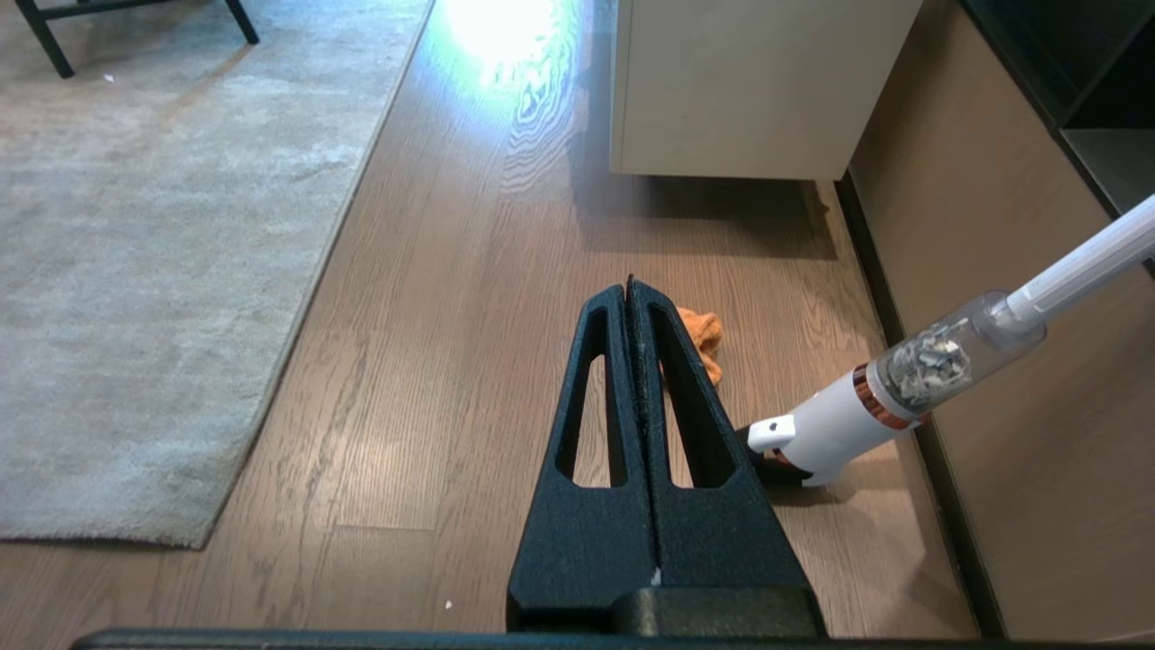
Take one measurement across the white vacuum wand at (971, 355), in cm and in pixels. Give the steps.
Real size ≈ 6.4 cm
Opposite edges: (948, 315), (984, 378)
Apparent size = √((984 - 948)² + (378 - 315)²) = 73 px
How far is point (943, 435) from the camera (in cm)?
73.3
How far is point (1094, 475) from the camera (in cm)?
51.1
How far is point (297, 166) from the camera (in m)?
1.131
